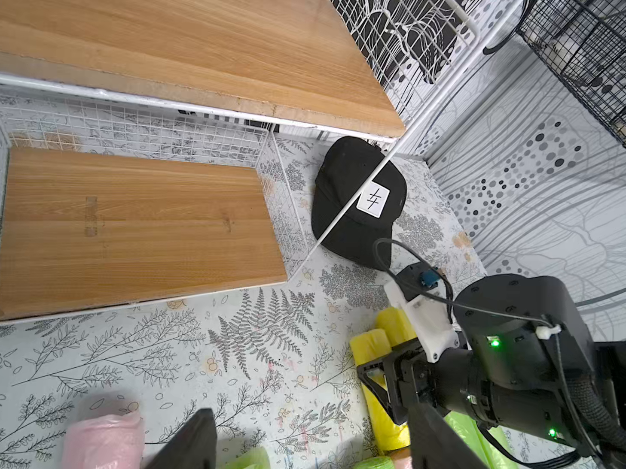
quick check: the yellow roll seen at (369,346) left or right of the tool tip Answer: Right
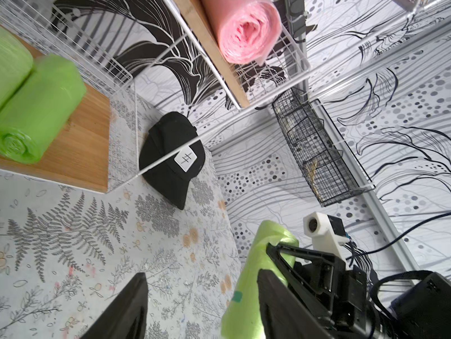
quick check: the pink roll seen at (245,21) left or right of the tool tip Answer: Right
